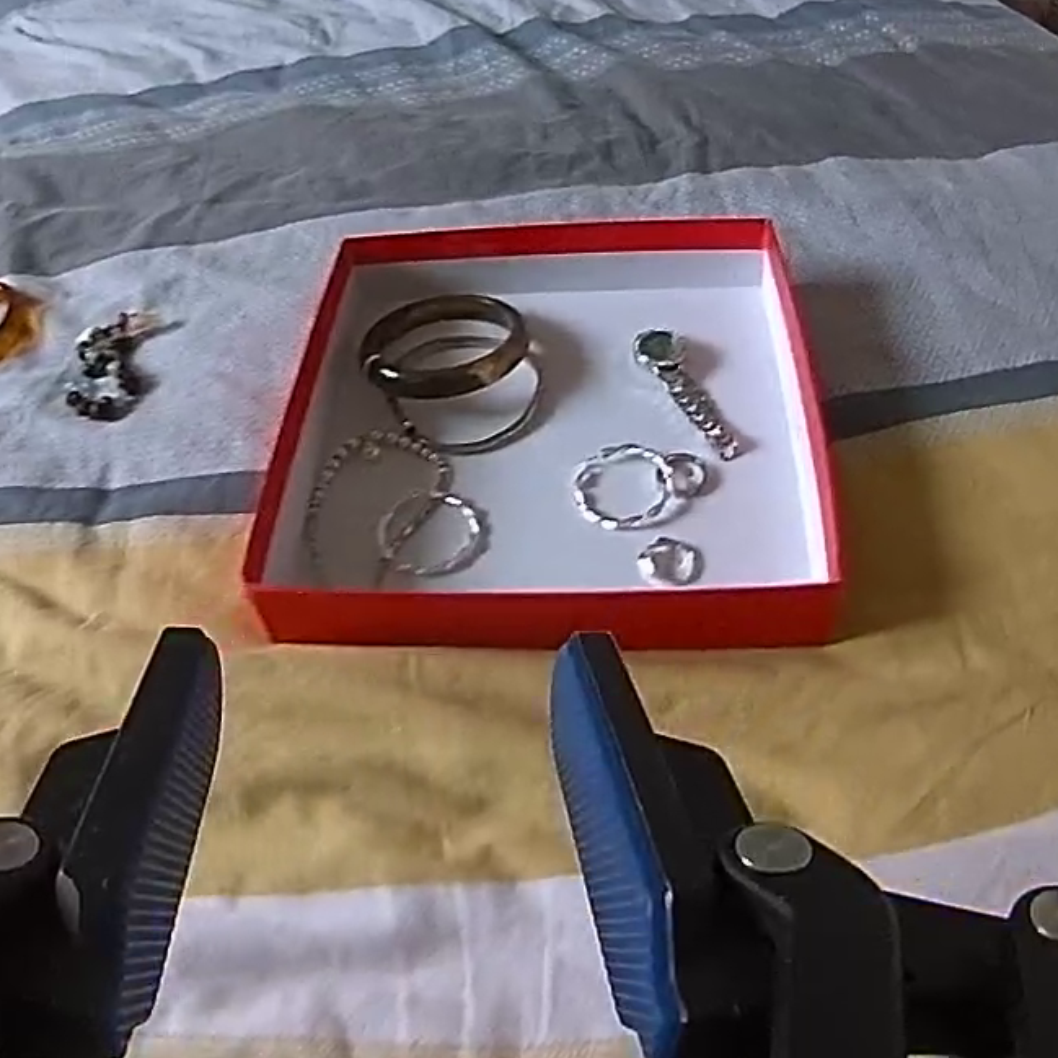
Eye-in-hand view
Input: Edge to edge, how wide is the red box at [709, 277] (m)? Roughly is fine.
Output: 0.22
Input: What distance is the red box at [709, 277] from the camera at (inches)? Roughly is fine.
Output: 18
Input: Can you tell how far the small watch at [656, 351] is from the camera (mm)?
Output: 425
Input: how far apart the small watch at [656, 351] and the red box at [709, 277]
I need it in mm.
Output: 58
